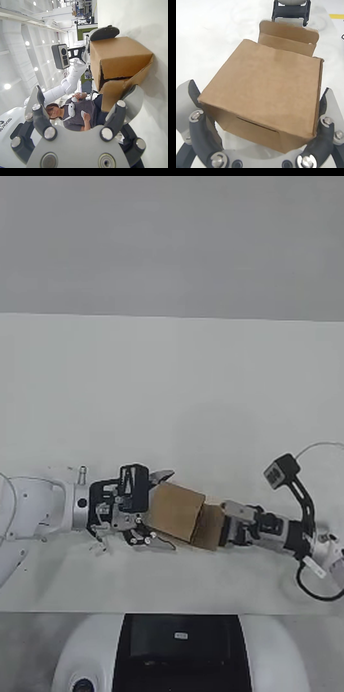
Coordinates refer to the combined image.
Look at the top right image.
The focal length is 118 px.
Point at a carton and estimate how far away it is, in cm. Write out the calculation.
Pixel: (271, 84)
Opposite edges: (224, 63), (318, 98)
Size in pixels = sqrt((318 - 224)^2 + (98 - 63)^2) = 100 px
Physical size: about 8.5 cm
Depth = focal length * physical size / size in pixels = 118 * 8.5 / 100 = 10.0 cm
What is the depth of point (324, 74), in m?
0.204
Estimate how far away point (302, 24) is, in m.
0.155
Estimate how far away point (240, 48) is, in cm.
11.9
